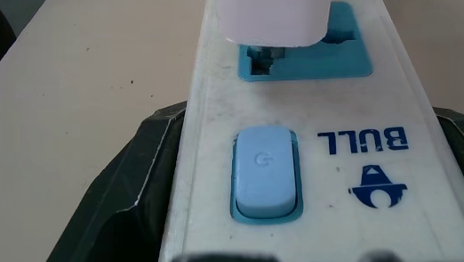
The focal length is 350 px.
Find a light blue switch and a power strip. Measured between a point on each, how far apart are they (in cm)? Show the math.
Light blue switch: pixel (264, 177), depth ≈ 6.5 cm
Power strip: pixel (369, 129), depth ≈ 7.3 cm
Offset across the image ≈ 2.3 cm
Depth offset = 7.3 − 6.5 = 0.8 cm
Total distance = √(offset across the image² + depth offset²) = √(2.3² + 0.8²) = 2.4 cm
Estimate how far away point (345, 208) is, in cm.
6.3
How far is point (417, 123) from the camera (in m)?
0.073
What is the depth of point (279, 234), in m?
0.060
